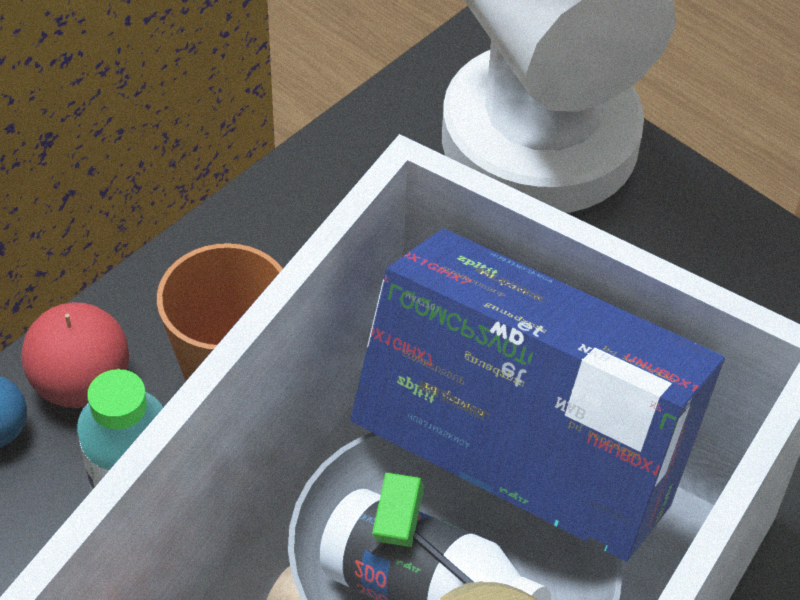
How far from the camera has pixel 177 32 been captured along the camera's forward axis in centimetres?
139.8

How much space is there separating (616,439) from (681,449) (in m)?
0.044

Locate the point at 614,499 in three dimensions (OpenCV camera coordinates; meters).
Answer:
(0.107, 0.099, 0.861)

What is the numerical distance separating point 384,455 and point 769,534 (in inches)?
9.04

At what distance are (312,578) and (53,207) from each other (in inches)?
23.90

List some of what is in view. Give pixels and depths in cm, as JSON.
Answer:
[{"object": "block", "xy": [398, 509], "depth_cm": 84.9}]

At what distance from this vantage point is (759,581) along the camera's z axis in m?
0.970

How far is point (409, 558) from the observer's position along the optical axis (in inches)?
33.68

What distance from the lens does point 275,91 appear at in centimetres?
219.7

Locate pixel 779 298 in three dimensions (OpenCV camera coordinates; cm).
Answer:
(24.0, -0.1, 109.3)

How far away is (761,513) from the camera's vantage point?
89.1 cm

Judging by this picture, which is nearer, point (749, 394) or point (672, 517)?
point (749, 394)

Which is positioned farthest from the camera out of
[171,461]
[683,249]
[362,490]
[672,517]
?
[683,249]

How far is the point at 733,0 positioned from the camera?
232.1cm

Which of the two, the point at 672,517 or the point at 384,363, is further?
the point at 672,517

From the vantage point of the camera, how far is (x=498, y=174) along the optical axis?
43.66 inches

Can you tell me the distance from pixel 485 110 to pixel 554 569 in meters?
0.344

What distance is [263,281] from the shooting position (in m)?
1.008
